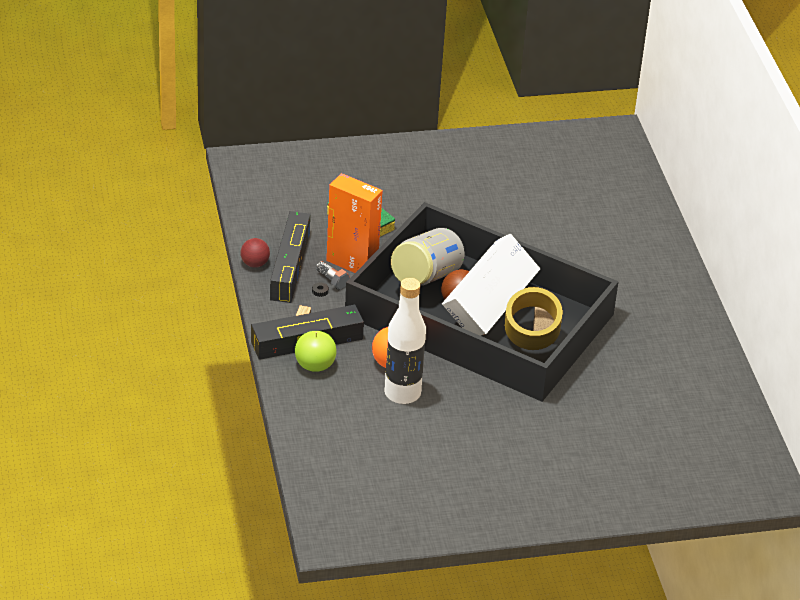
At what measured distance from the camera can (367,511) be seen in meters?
3.60

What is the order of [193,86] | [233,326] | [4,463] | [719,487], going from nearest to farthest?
[719,487] < [4,463] < [233,326] < [193,86]

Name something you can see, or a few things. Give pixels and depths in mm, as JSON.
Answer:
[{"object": "bolt", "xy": [333, 275], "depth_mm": 3990}]

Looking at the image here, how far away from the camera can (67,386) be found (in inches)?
192.26

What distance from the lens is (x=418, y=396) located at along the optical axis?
3800mm

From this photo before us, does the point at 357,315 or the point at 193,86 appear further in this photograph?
the point at 193,86

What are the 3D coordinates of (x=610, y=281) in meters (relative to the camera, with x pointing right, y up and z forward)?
(0.355, 0.031, 3.934)

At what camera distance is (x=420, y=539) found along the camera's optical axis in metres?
3.57

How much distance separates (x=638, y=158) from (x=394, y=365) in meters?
0.82

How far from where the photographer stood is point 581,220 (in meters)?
4.17

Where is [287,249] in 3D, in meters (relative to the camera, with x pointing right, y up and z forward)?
(-0.193, 0.087, 4.000)

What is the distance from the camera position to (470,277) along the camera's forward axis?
3.90 meters

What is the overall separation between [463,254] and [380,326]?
0.678 ft

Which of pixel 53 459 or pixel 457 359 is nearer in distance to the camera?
pixel 457 359

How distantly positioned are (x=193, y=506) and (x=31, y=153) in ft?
3.98

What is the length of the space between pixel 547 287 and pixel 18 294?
153.0cm

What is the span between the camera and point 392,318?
388.8 centimetres

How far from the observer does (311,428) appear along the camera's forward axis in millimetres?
3737
